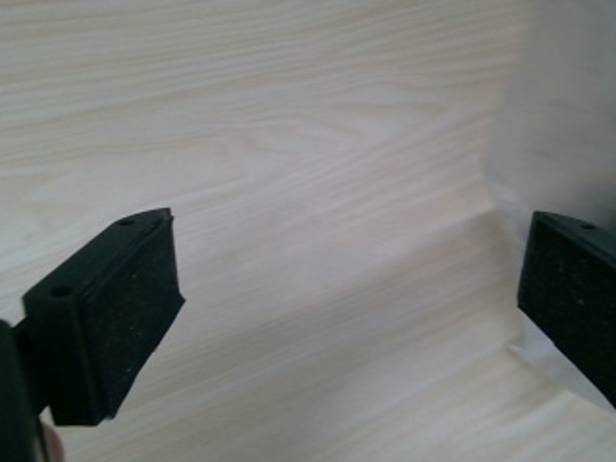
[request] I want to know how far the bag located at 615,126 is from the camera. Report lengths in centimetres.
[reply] approximately 26.3 cm
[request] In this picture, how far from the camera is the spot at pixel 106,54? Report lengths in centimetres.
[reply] approximately 22.5 cm
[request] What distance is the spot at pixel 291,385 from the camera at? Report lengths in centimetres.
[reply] approximately 17.3 cm
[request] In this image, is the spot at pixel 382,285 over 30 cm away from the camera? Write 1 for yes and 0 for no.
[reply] 0
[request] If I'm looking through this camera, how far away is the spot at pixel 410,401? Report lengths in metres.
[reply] approximately 0.177 m
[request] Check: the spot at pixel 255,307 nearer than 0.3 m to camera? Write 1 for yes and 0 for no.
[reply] 1
